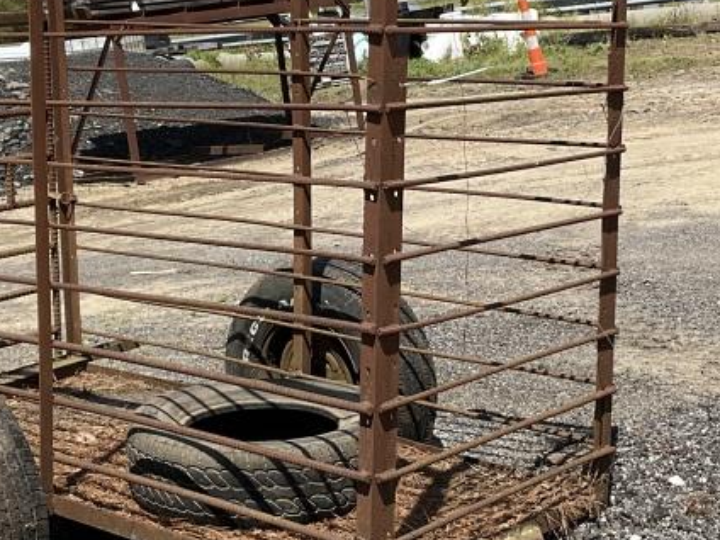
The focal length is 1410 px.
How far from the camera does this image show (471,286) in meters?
10.0

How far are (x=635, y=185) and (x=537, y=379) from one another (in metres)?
7.21

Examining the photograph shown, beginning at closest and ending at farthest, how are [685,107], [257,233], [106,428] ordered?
[106,428] < [257,233] < [685,107]

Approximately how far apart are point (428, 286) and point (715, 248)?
7.53 ft

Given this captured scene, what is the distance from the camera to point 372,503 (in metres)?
3.90

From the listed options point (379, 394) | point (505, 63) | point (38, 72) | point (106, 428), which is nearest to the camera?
point (379, 394)

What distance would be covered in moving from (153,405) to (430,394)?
1.60 metres

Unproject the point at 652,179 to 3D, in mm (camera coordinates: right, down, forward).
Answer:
(2995, -930, 14328)

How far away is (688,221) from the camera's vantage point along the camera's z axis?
39.4 feet

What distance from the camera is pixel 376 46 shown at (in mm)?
3664

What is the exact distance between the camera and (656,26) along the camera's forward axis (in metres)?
24.4

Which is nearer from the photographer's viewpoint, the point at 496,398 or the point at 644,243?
the point at 496,398

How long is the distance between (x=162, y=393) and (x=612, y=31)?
2.38 meters

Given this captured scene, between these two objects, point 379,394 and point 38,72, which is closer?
point 379,394

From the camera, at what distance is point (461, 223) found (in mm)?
13432

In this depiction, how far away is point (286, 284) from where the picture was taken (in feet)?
20.3

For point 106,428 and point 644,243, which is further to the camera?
point 644,243

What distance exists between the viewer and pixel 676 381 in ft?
23.0

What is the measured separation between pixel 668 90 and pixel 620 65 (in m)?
15.4

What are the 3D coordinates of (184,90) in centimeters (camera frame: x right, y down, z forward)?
(-332, -339, 2654)

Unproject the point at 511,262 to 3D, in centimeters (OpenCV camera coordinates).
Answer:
(118, -6, 1088)

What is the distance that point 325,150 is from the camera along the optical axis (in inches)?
818

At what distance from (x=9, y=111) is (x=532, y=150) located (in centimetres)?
1147
